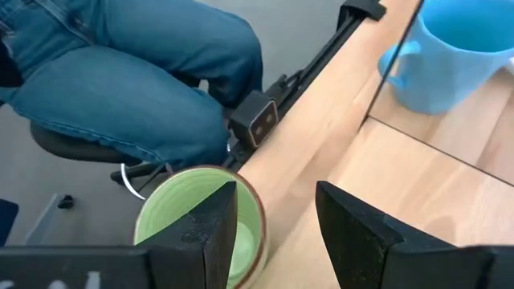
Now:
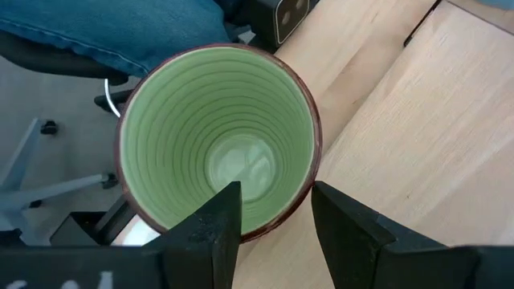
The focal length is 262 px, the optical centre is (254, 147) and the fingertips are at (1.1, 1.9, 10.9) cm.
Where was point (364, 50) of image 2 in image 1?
[322, 149]
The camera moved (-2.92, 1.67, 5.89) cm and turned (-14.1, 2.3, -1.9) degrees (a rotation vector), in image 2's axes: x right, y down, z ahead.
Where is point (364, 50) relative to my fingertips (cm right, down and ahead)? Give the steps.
Match in image 1: (322, 149)
Lens distortion: small
Corrected for the turn = (322, 149) rotated by (14.1, -2.3, 1.9) degrees = (314, 86)
Disparity in x = 314 - 364 = -50 px
Pixels from centre = 314 - 254 = 60 px
Depth = (focal length * move right - pixels from centre * move ahead) / disparity = (262 * (-2.92) - 60 * 5.89) / (-50) = (-765.04 - 353.4) / (-50) = -1118.44 / (-50) = 22.4 cm
Right of the camera = (x - centre x) * depth / focal length = (364 - 254) * 22.4 / 262 = 9.4 cm
Down from the camera = (y - centre y) * depth / focal length = (50 - 147) * 22.4 / 262 = -8.3 cm
From the fingertips = (right, down, depth) - fingertips = (9.4, -8.3, 22.4) - (1.1, 1.9, 10.9) = (8.3, -10.2, 11.5) cm
Would the fingertips close on that exact spot? no
